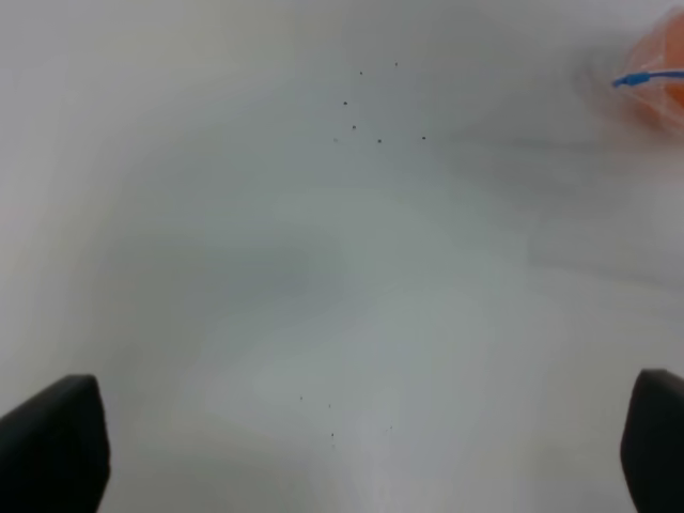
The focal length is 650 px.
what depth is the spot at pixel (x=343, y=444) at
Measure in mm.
360

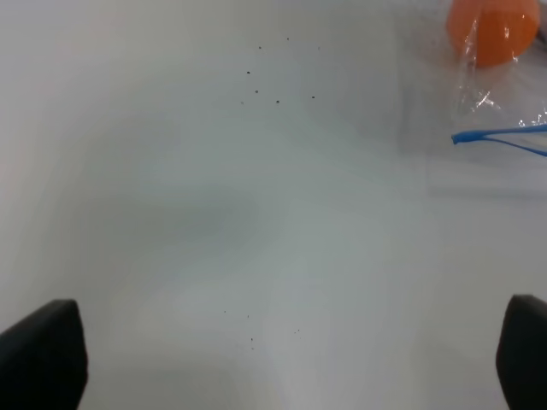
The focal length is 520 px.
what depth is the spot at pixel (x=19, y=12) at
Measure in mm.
542

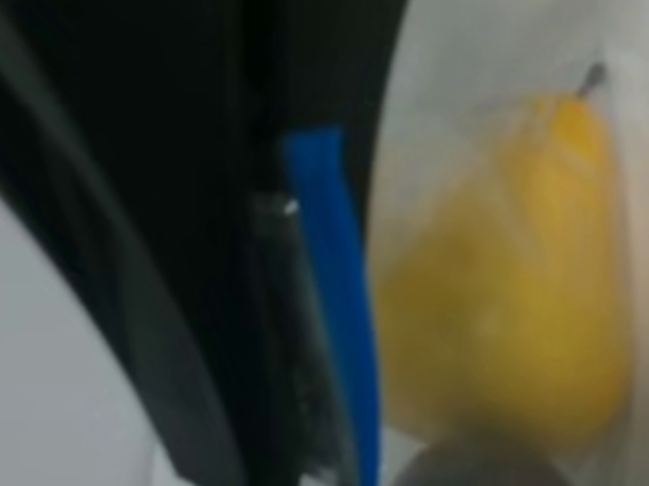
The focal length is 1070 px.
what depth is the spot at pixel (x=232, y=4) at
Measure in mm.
105

